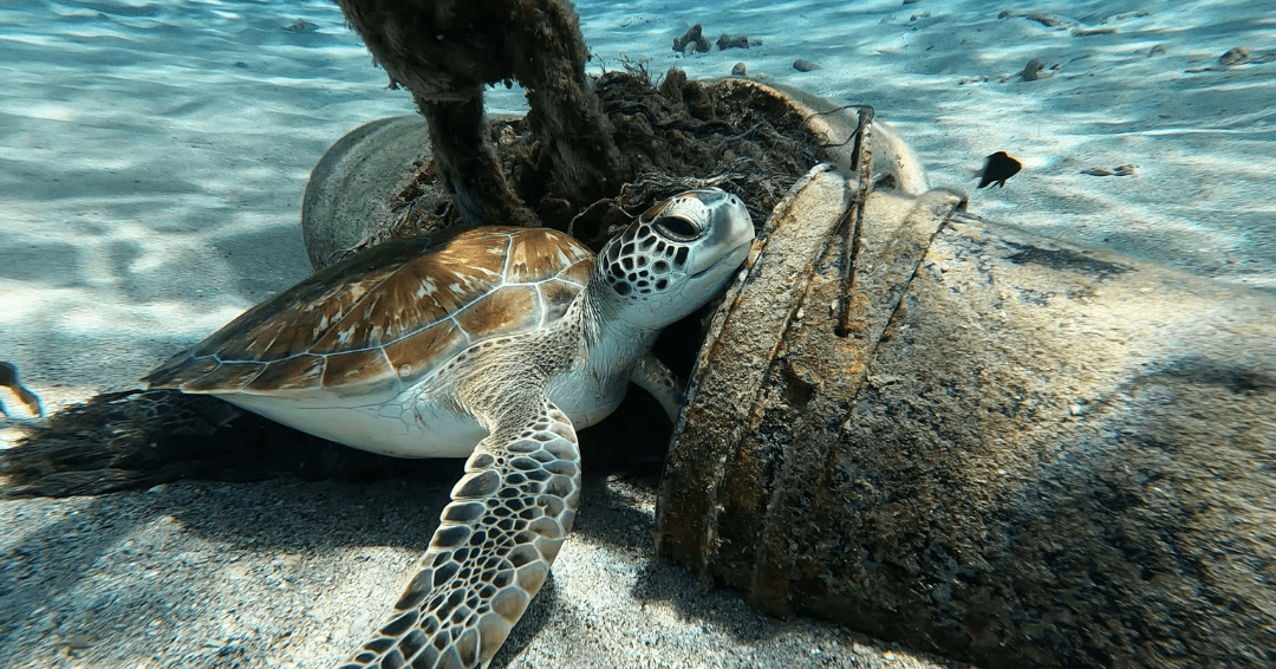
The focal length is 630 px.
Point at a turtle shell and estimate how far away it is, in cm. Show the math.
Location: (391, 316)
Edge pixels: (149, 384), (590, 254)
Apparent size = √((590 - 149)² + (384 - 254)²) = 460 px
True size ≈ 40.0 cm
Distance = focal length · true size / apparent size = 630 · 40.0 / 460 = 54.8 cm
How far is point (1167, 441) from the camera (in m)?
0.291
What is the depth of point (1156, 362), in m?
0.308
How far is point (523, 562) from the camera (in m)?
0.397
